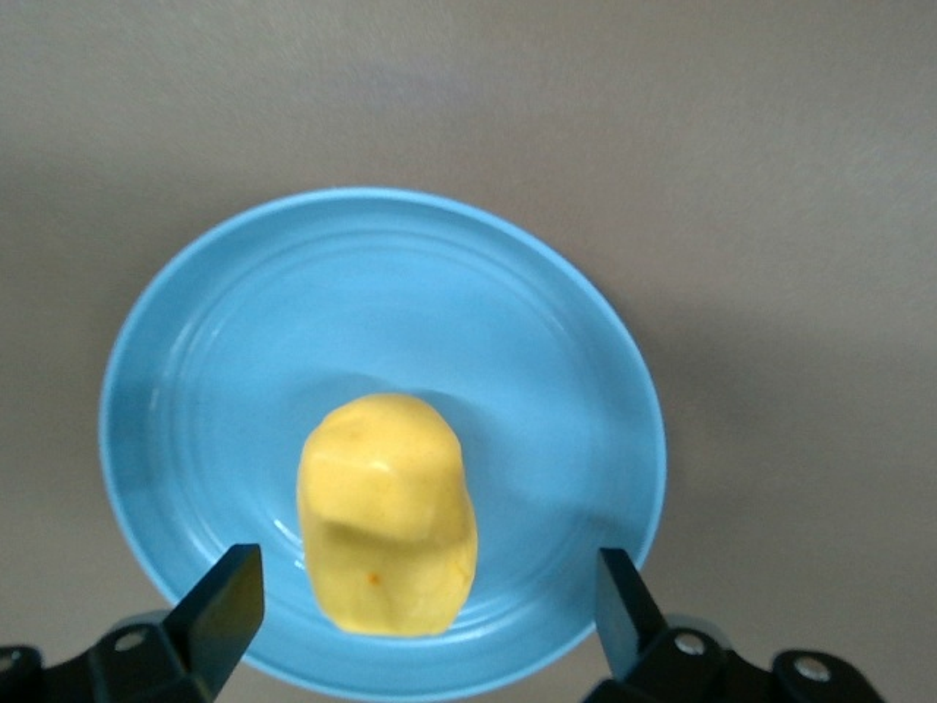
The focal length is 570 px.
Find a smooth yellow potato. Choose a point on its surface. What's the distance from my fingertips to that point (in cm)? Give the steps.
Where the fingertips would meet: pixel (434, 560), depth ≈ 16.4 cm
Smooth yellow potato: pixel (382, 494), depth ≈ 17.3 cm
Ahead = object depth - fingertip depth = 17.3 - 16.4 = 0.9 cm
Right of the fingertips ≈ -1.6 cm
Down from the fingertips ≈ -1.7 cm
Total distance = sqrt(ahead^2 + right^2 + down^2) = sqrt(0.9^2 + (-1.6)^2 + (-1.7)^2) = 2.5 cm
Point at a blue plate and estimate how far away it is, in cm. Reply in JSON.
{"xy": [324, 299], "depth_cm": 20.1}
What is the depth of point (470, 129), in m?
0.19
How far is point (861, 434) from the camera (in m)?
0.22
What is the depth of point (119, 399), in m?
0.20
